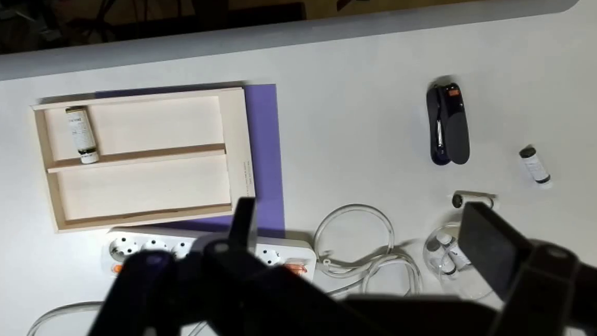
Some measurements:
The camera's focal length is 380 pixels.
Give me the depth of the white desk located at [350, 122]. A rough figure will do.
Looks like 611 millimeters.
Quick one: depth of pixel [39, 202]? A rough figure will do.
Estimated at 545 millimeters.
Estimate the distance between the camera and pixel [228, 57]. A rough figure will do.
561 millimeters.
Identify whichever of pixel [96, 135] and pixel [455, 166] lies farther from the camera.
I think pixel [455, 166].
